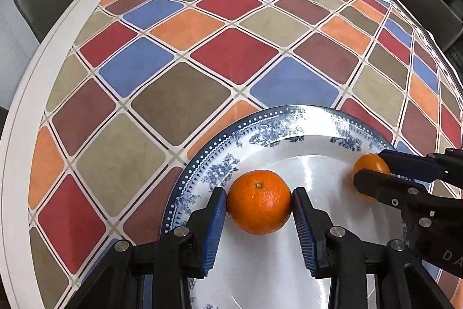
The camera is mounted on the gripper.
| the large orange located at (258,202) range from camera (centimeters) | 10.8 |
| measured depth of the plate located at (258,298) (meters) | 0.112 |
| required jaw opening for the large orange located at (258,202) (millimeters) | 37 |
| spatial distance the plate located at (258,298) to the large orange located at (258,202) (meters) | 0.075 |
